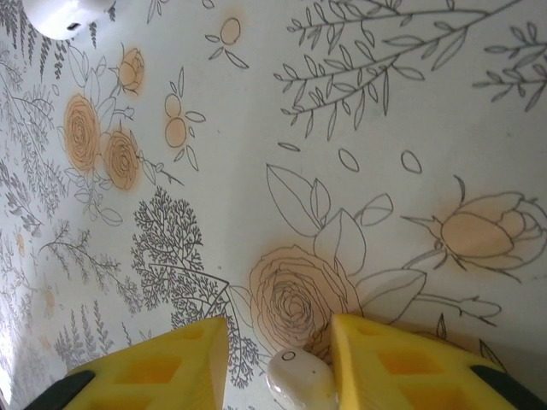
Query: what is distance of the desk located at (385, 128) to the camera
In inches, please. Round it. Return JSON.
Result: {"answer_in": 3}
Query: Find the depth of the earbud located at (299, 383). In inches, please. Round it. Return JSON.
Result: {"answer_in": 3}
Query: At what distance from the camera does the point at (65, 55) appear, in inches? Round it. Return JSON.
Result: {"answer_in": 7}
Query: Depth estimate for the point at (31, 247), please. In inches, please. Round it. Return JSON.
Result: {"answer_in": 10}
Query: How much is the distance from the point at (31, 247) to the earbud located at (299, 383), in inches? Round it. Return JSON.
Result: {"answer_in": 10}
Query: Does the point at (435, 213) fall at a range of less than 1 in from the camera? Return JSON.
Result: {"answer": false}
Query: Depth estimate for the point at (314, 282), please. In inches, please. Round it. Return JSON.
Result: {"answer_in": 4}
